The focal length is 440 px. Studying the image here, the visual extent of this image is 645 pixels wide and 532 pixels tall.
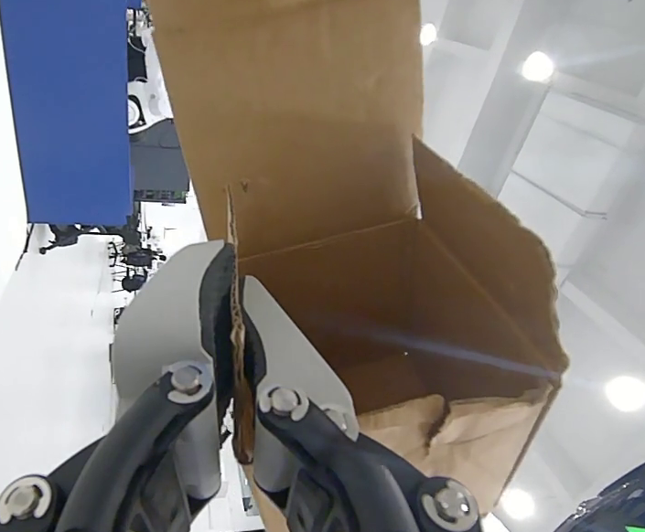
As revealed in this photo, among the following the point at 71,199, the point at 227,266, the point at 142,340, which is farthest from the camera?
the point at 71,199

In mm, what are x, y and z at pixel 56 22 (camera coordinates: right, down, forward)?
(-559, -526, 848)

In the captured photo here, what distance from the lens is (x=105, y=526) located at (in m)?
0.058

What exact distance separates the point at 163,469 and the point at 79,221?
1.237 m

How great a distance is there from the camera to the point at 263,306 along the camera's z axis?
116mm

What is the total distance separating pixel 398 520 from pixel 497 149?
18.050 ft

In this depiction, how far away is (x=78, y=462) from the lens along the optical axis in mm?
72

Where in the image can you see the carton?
(306,140)

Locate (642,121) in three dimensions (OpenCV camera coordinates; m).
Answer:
(2.494, -1.135, 3.845)

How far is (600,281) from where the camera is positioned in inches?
168.02

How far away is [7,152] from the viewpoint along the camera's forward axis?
0.473 meters

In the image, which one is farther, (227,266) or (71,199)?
(71,199)

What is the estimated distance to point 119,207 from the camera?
1.142 meters

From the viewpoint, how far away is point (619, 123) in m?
3.901

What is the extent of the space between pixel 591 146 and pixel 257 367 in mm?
4717

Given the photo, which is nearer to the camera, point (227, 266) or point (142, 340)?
point (142, 340)

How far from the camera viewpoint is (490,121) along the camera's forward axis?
195.51 inches

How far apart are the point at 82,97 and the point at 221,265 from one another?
1057 mm
